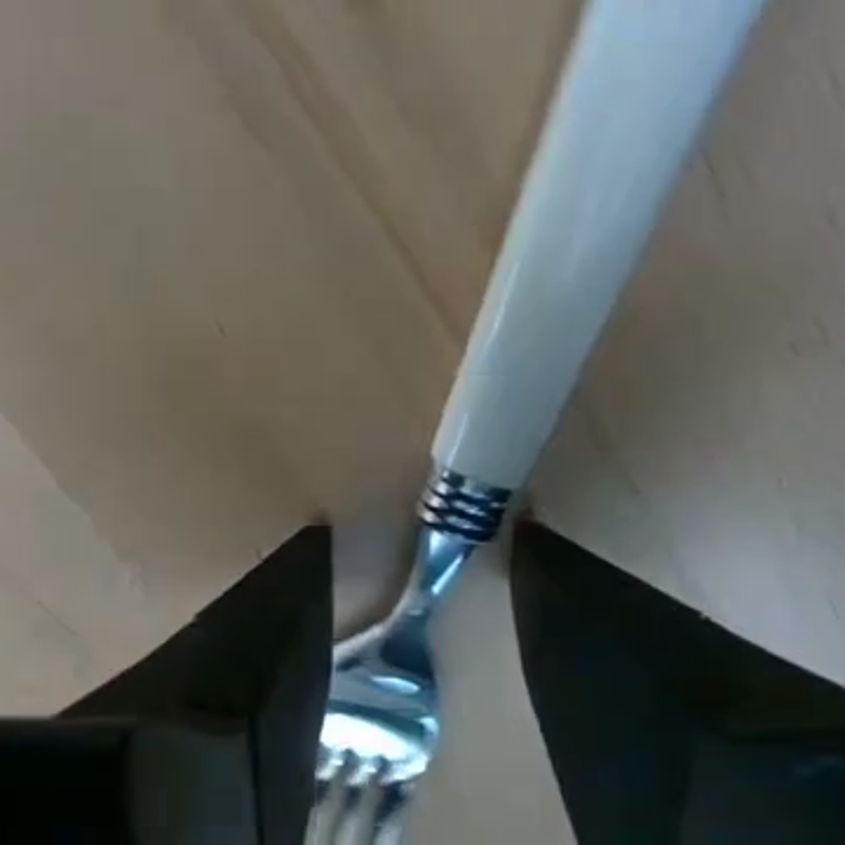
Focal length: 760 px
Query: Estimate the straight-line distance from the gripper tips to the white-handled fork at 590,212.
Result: 5.2cm
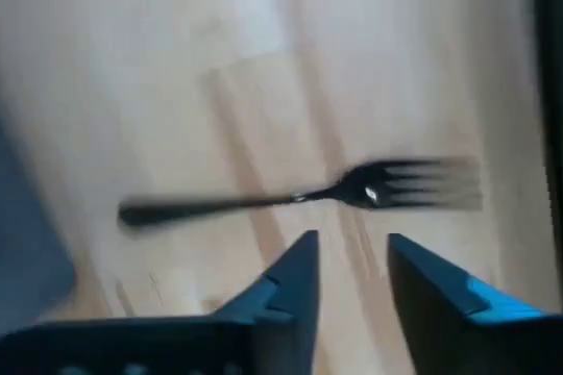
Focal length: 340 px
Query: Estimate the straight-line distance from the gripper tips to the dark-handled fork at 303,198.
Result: 6.0cm
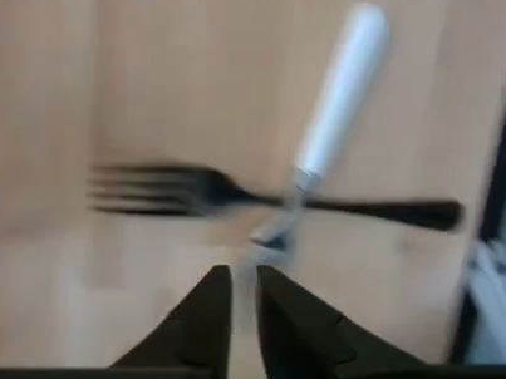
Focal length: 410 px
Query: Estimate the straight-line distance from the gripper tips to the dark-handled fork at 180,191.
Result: 9.3cm
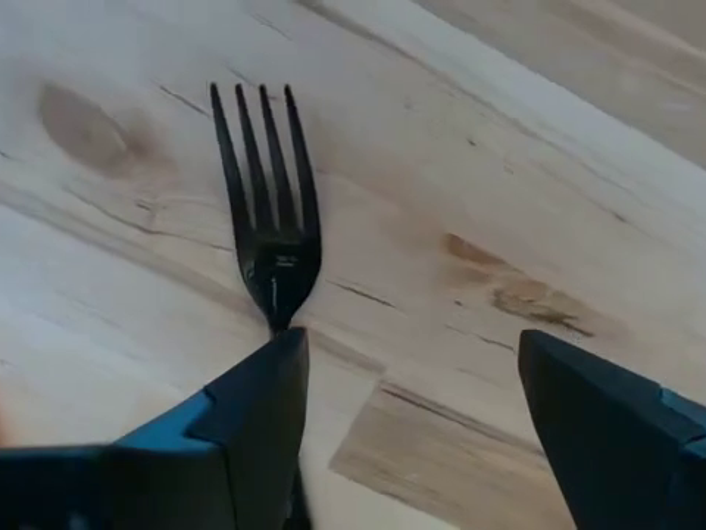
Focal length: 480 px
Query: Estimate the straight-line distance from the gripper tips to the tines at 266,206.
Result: 5.8cm
